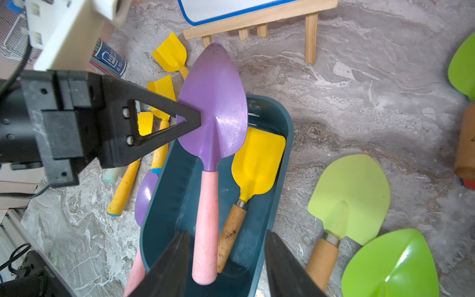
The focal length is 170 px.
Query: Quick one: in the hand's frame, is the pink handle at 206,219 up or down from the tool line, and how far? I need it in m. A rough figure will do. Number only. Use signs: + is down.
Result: 0.05
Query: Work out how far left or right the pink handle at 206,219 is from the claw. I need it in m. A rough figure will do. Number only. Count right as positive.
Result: -0.02
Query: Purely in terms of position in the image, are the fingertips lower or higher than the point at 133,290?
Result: Higher.
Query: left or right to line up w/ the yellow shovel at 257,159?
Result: right
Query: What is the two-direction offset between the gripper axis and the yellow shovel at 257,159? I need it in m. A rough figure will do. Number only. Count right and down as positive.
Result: (0.04, 0.04)
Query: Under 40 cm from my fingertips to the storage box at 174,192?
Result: Yes.
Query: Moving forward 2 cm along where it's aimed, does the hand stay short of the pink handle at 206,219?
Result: Yes.
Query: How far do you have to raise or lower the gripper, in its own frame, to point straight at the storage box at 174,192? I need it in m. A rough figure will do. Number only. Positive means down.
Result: 0.09
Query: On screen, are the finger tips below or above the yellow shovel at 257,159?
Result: Below.
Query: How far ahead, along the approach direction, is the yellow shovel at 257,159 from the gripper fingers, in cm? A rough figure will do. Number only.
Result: 15
